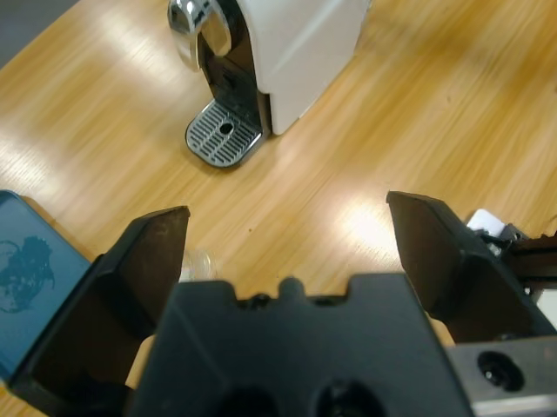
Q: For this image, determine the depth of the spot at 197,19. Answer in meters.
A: approx. 0.188 meters
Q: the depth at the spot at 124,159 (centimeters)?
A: approx. 35.3 centimeters
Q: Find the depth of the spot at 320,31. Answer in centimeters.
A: approx. 25.6 centimeters
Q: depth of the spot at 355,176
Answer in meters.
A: approx. 0.354 meters
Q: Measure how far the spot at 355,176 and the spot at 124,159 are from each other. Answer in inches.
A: approx. 12.5 inches
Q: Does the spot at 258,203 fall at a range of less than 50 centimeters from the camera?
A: yes
